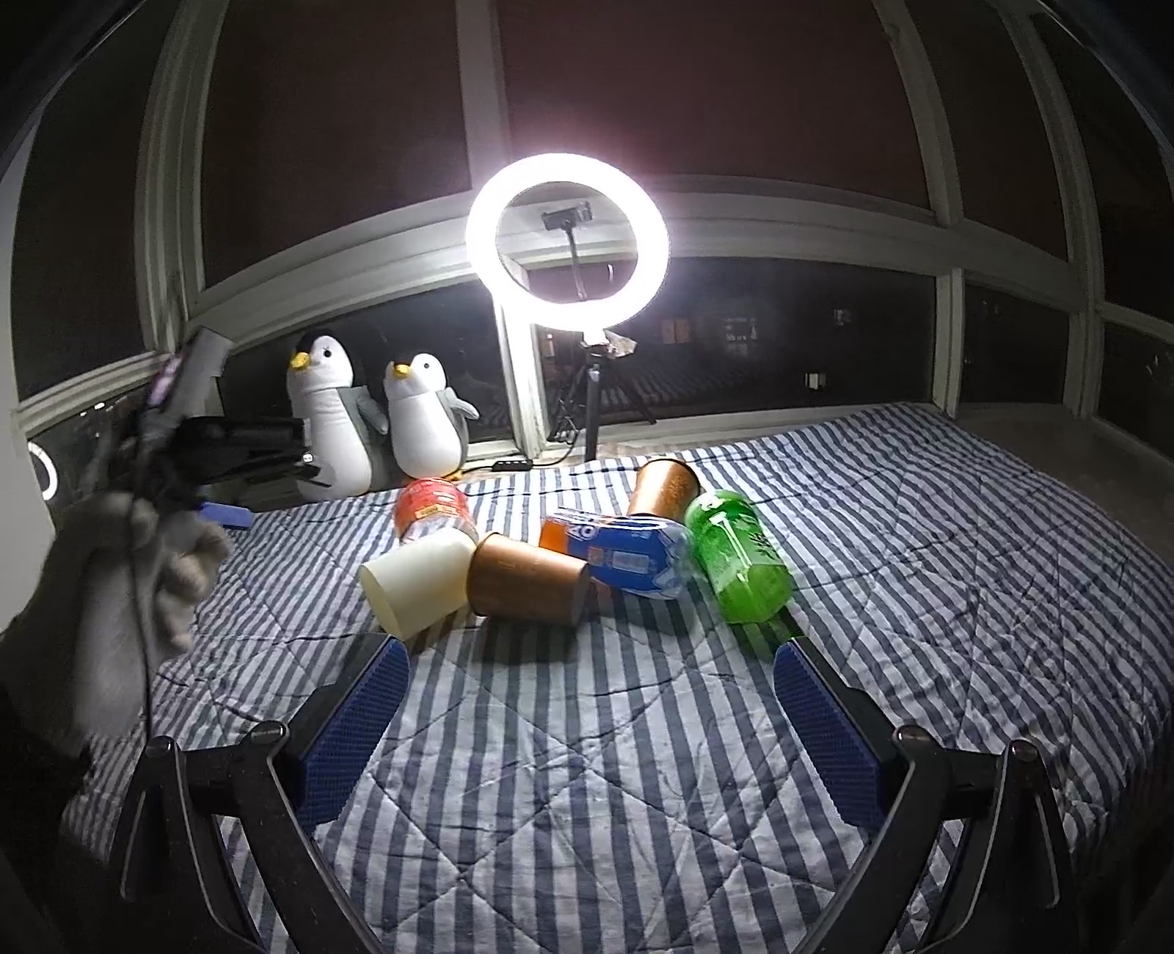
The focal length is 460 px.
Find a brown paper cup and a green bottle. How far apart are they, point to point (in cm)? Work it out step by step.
Brown paper cup: pixel (515, 581), depth ≈ 34.3 cm
Green bottle: pixel (748, 574), depth ≈ 31.2 cm
Difference across the image ≈ 17.1 cm
Depth difference = 34.3 − 31.2 = 3.1 cm
Distance = √(difference across the image² + depth difference²) = √(17.1² + 3.1²) = 17.4 cm
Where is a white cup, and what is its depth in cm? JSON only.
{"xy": [413, 584], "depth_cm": 34.5}
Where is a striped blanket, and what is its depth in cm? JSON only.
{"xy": [605, 787], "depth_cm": 22.9}
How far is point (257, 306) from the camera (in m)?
0.597
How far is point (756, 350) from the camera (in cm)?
75.7
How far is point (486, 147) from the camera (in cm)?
53.1
